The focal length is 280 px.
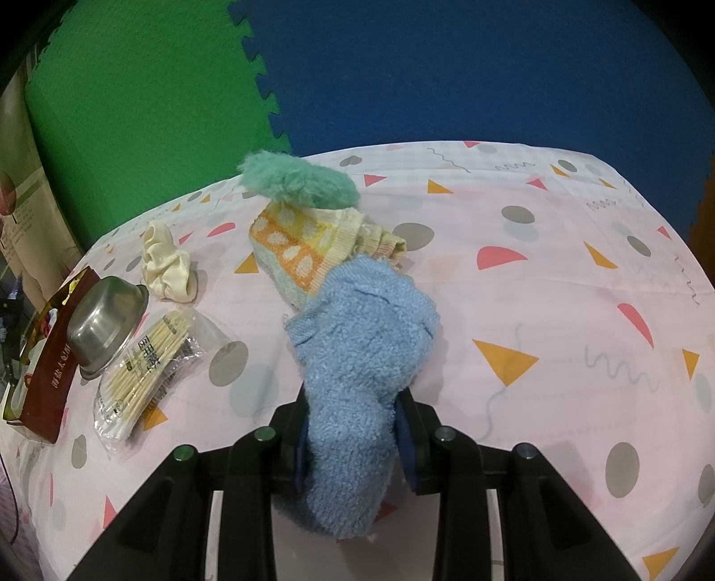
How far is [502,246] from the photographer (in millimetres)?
175

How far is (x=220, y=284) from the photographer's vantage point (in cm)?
21.0

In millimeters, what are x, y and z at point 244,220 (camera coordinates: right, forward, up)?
(-123, 282, 100)

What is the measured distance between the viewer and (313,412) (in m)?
0.085

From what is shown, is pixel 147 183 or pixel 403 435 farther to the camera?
pixel 147 183

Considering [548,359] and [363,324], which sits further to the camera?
[548,359]

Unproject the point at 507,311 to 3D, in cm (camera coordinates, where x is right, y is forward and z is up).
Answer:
(8.9, 14.0, -0.2)

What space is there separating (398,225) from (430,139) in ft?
0.799

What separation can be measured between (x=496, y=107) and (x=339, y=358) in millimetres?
428

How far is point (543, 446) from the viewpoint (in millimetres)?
89

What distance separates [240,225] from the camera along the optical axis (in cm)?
27.5

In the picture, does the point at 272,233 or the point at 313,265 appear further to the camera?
the point at 272,233

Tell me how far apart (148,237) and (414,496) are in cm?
27.2

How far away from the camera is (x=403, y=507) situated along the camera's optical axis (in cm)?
8.9

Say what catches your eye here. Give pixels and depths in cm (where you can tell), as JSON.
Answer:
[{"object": "orange-and-yellow patterned sock", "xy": [309, 246], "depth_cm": 16.8}, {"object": "cream scrunchie", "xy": [168, 264], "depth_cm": 19.0}, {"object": "steel bowl", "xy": [105, 322]}, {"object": "light blue fluffy sock", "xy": [358, 358], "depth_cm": 8.9}, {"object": "pink patterned tablecloth", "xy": [559, 313], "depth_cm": 13.0}]

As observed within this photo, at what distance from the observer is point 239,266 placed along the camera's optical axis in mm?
221

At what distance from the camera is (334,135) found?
0.362m

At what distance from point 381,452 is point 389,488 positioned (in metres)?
0.034
